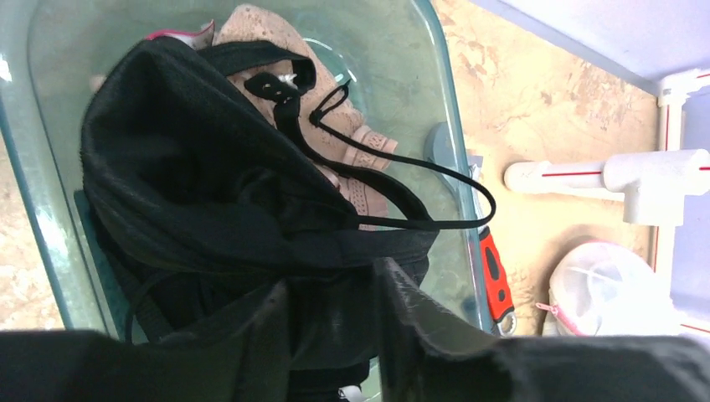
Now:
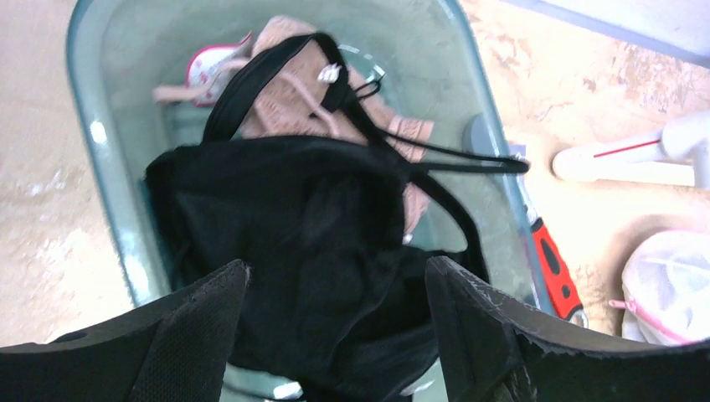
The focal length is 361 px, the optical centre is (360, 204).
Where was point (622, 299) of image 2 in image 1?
[547, 302]
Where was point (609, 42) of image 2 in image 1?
[568, 57]
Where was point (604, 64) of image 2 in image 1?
[562, 79]
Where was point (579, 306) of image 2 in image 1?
[511, 308]
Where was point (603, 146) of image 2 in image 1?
[552, 166]
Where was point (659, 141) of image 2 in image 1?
[600, 172]
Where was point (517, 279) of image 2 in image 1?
[460, 282]
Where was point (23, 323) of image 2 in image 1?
out of view
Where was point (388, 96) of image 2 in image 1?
[356, 97]
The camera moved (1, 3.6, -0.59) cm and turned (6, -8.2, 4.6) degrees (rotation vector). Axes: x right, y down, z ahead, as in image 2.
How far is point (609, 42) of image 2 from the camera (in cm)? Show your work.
In image 1: (568, 57)
Lens distortion: small
Corrected for the turn = (568, 57) rotated by (-6, 8.2, -4.6) degrees = (621, 69)
Shift in y = 69 − 42 = 27 px
Pixels from centre = 69 − 204 = -135 px
Depth = (focal length × move down − pixels from centre × move ahead) / shift = (361 × 3.6 − (-135) × (-0.59)) / 27 = (1299.6 − 79.65) / 27 = 1219.95 / 27 = 45.2 cm
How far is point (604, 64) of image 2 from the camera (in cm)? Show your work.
In image 1: (562, 79)
Lens distortion: small
Corrected for the turn = (562, 79) rotated by (-6, 8.2, -4.6) degrees = (617, 92)
Shift in y = 92 − 64 = 28 px
Pixels from centre = 92 − 204 = -112 px
Depth = (focal length × move down − pixels from centre × move ahead) / shift = (361 × 3.6 − (-112) × (-0.59)) / 28 = (1299.6 − 66.08) / 28 = 1233.52 / 28 = 44.1 cm
